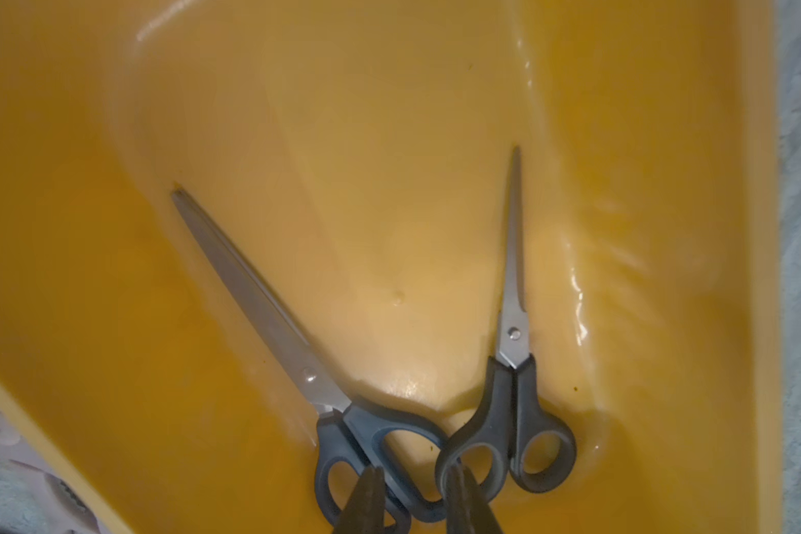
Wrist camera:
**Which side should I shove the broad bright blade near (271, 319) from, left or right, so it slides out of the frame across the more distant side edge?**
left

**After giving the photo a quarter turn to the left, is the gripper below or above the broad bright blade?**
above

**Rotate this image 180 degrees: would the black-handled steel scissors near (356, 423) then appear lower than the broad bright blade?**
no

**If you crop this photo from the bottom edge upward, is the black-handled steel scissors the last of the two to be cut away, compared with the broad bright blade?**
no

